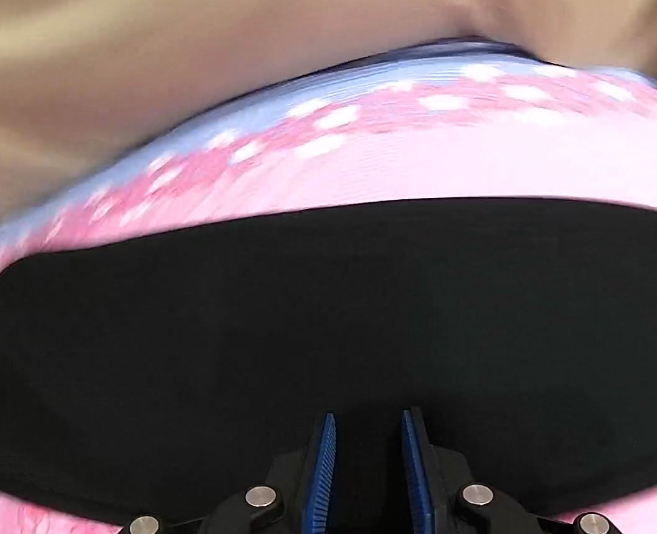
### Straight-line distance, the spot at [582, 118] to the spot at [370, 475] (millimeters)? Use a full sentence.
distance from the spot at [582, 118] to the spot at [370, 475] is roughly 329 mm

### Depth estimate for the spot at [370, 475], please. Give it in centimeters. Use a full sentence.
The distance between the lens and the spot at [370, 475] is 11.1 cm.

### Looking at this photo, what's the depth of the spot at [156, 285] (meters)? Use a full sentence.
In camera coordinates, the spot at [156, 285] has a depth of 0.205 m.

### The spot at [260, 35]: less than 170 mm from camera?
No.

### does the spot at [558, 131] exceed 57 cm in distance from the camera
No.

